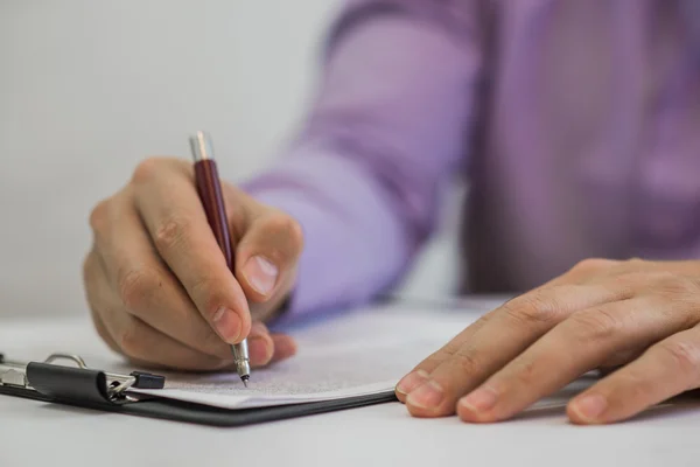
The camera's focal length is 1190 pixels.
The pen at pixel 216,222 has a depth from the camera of 644 mm.
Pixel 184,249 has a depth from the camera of 618 mm.
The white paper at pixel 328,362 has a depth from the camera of 660 mm.
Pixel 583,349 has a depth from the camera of 528 mm.
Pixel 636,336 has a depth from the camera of 538 mm.
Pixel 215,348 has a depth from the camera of 613 mm.
